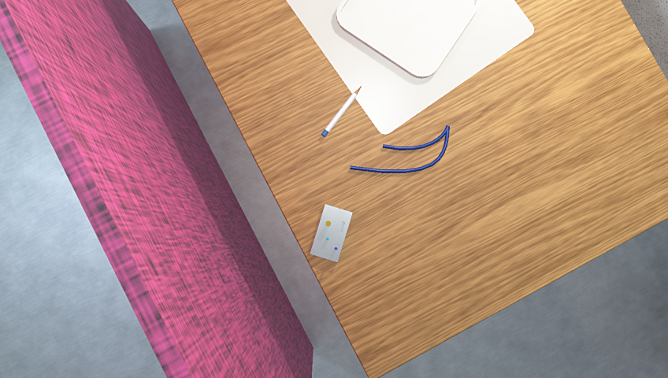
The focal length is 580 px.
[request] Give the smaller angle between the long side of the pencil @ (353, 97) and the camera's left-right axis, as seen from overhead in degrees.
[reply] 53
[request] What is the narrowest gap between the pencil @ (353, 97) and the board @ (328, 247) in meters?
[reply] 0.122
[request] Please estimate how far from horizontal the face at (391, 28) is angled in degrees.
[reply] 0
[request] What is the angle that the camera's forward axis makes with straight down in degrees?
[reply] 5
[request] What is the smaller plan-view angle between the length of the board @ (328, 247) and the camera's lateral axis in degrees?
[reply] 73
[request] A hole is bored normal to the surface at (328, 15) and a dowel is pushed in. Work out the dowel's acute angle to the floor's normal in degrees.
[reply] 0
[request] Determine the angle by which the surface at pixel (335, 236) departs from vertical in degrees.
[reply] 90
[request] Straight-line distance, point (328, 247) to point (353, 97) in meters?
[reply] 0.276
